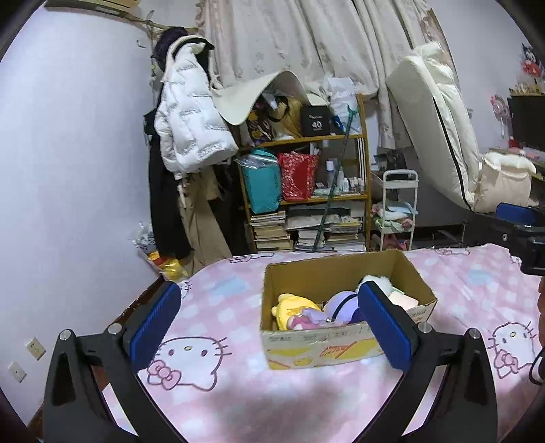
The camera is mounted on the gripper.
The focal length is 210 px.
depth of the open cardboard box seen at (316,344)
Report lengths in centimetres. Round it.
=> around 23 cm
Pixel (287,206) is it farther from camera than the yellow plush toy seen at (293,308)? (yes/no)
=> yes
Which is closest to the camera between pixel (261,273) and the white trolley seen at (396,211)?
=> pixel (261,273)
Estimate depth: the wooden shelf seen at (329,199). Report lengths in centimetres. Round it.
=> around 99 cm
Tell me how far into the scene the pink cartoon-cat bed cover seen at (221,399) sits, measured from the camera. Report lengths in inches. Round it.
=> around 9 in
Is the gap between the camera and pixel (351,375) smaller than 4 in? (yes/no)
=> no
